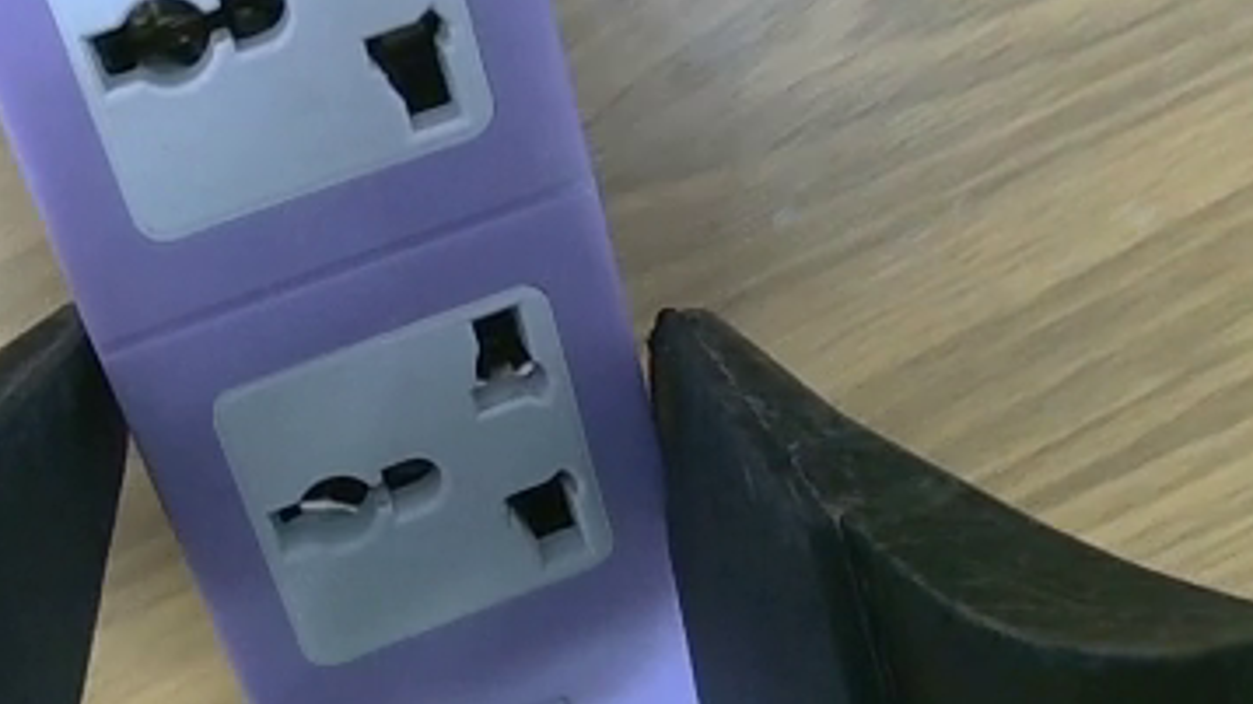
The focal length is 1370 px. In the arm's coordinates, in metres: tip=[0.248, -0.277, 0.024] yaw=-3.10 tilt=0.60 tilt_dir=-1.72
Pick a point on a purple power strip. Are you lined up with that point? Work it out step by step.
Purple power strip: pixel (334, 341)
Where the gripper would land if lowered vertically: (393, 333)
Offset right in the picture ≈ -0.007 m
Offset up in the picture ≈ 0.009 m
Picture right, in the arm's axes = (cos(yaw), sin(yaw)) = (cos(-3.10), sin(-3.10)) = (-0.999, -0.042)
Picture up, in the arm's axes = (-sin(yaw), cos(yaw)) = (0.042, -0.999)
Move = offset right × picture right + offset up × picture up = -0.007 × (-0.999, -0.042) + 0.009 × (0.042, -0.999) = (0.007, -0.009) m
Target = tip + move = (0.248, -0.277) + (0.007, -0.009) = (0.255, -0.286) m
Distance to move = √(0.007² + (-0.009)²) = 0.011 m
Lined up (within 0.02 m)? 0.011 < 0.02, so yes
